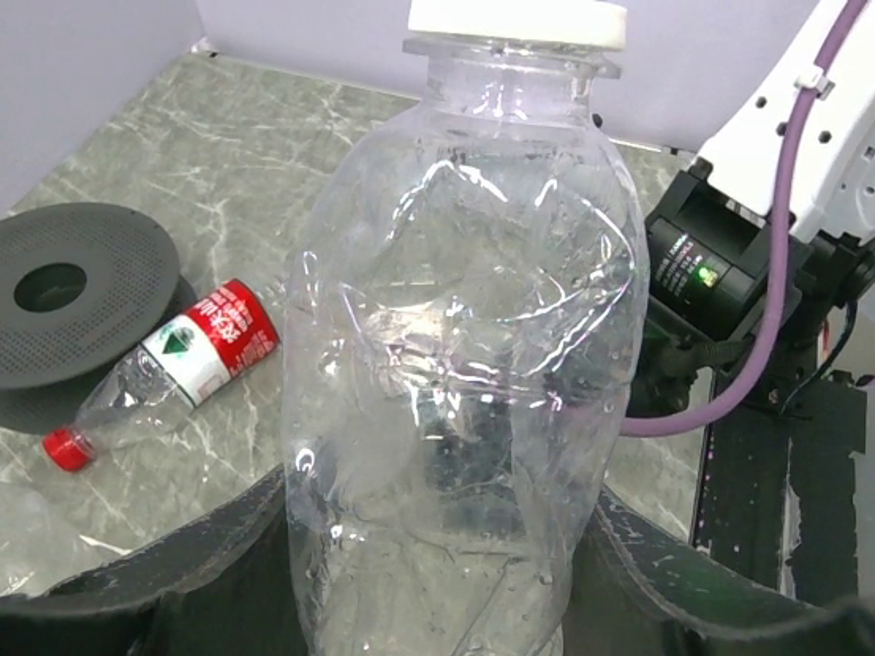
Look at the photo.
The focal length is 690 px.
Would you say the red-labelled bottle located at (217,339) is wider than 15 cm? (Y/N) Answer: N
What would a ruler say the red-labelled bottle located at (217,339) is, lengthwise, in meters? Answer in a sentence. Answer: Lengthwise, the red-labelled bottle located at (217,339) comes in at around 0.189 m.
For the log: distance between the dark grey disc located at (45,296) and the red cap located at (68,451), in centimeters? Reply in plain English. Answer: Straight-line distance, the dark grey disc located at (45,296) to the red cap located at (68,451): 15.2 cm.
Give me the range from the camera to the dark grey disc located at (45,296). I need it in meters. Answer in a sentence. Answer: The dark grey disc located at (45,296) is at a depth of 0.568 m.
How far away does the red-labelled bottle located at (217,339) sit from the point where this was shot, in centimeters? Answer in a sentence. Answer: The red-labelled bottle located at (217,339) has a depth from the camera of 52.9 cm.
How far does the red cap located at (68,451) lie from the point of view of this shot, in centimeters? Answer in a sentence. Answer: The red cap located at (68,451) sits 50.2 cm from the camera.
